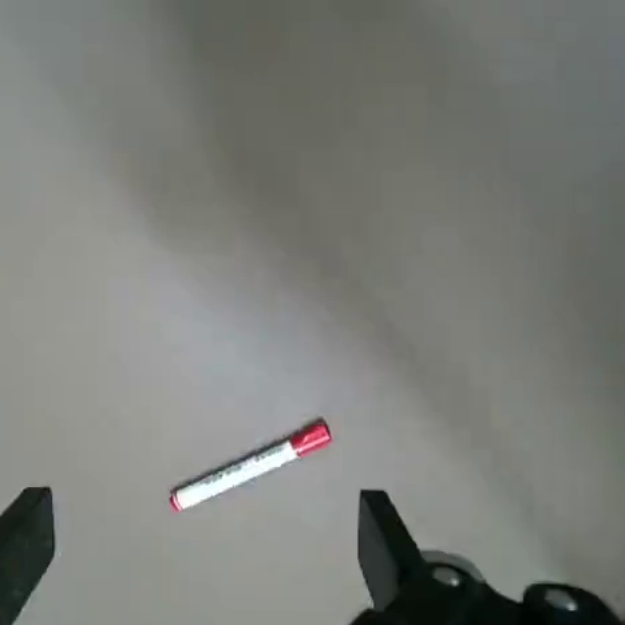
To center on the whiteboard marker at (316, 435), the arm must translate right.
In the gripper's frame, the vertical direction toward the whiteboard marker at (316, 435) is down.
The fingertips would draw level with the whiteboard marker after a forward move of 0.255 m.
